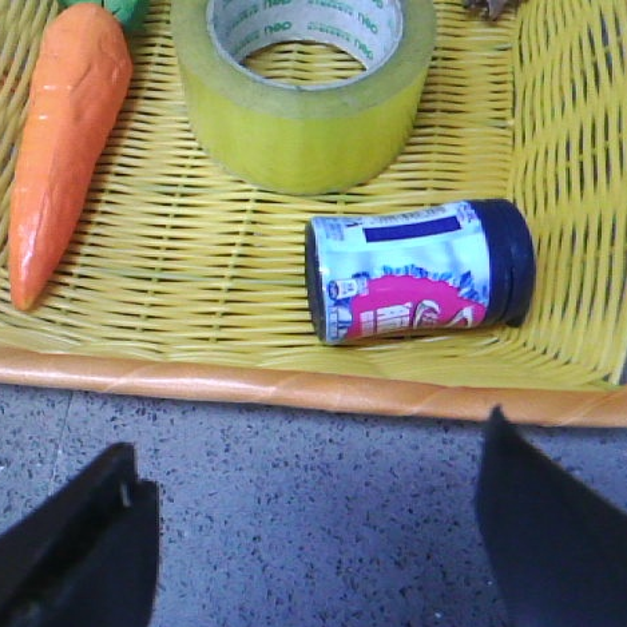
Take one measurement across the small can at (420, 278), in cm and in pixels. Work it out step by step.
Actual span ≈ 4.3 cm
Edges: (413, 213), (427, 331)
Span in the image = √((427 − 413)² + (331 − 213)²) = 119 px
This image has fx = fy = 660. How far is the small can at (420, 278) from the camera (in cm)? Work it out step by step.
Distance from the camera = focal length × actual span / span in the image = 660 × 4.3 / 119 = 23.8 cm
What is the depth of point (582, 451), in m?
0.26
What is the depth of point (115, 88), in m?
0.30
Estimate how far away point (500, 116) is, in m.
0.32
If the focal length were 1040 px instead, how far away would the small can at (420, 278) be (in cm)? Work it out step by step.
Distance from the camera = focal length × actual span / span in the image = 1040 × 4.3 / 119 = 37.6 cm
